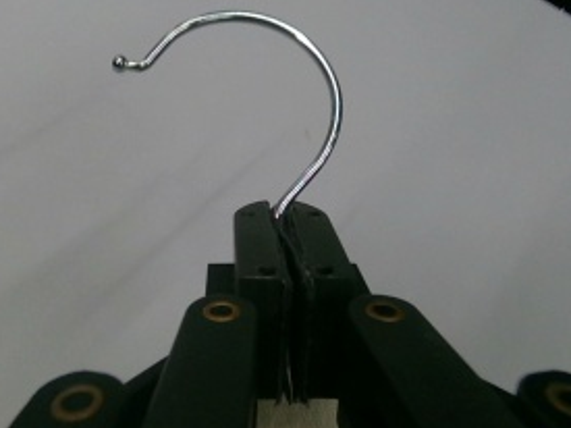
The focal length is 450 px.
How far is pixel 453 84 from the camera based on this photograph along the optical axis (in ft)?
0.804

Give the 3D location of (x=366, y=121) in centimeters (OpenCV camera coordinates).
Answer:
(3.7, -4.3, 21.7)

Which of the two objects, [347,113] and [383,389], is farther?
[347,113]

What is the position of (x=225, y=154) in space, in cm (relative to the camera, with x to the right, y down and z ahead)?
(-2.5, -2.5, 18.7)

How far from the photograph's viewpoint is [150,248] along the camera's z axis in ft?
0.520

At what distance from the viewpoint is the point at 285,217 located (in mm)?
116

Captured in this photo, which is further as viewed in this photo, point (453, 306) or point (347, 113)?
point (347, 113)

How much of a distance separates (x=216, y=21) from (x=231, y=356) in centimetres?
20.3

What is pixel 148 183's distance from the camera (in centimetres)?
17.1

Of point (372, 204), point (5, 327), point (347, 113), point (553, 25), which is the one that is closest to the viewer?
point (5, 327)

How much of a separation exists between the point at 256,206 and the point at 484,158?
0.146 m

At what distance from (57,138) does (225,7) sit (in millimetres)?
116

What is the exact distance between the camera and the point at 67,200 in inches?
6.24

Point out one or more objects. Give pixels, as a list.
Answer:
- hook (337, 98)

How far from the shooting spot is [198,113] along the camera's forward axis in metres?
0.194

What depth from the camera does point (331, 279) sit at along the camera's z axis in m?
0.081

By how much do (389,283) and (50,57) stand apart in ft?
0.566

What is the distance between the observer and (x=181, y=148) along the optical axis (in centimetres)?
18.3
